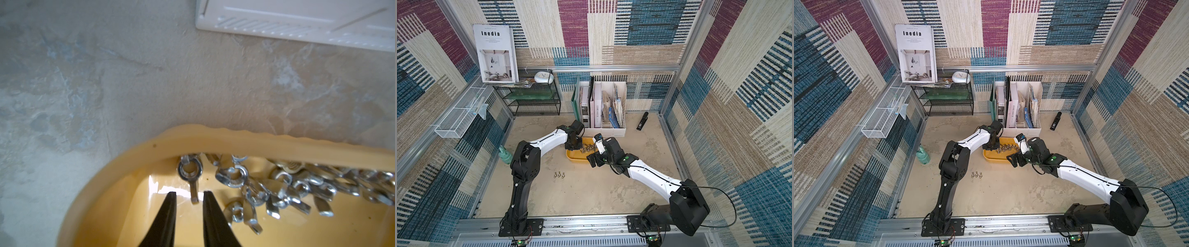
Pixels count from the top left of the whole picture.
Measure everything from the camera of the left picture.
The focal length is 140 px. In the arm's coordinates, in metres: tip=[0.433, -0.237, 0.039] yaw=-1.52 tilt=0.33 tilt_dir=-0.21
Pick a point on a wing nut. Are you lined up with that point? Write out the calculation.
Wing nut: pixel (190, 171)
Going straight down, the gripper lands at: (190, 187)
Gap right in the image ≈ 0.001 m
Gap up in the image ≈ 0.012 m
Image right, in the arm's axes = (cos(yaw), sin(yaw)) = (cos(-1.52), sin(-1.52)) = (0.051, -0.999)
Image up, in the arm's axes = (-sin(yaw), cos(yaw)) = (0.999, 0.051)
Move = gap right * image right + gap up * image up = 0.001 * (0.051, -0.999) + 0.012 * (0.999, 0.051) = (0.012, 0.000) m
Goal = tip + move = (0.433, -0.237) + (0.012, 0.000) = (0.445, -0.237) m
Length of the move = sqrt(0.012^2 + 0.000^2) = 0.012 m
Lined up (within 0.02 m)? 0.012 < 0.02, so yes
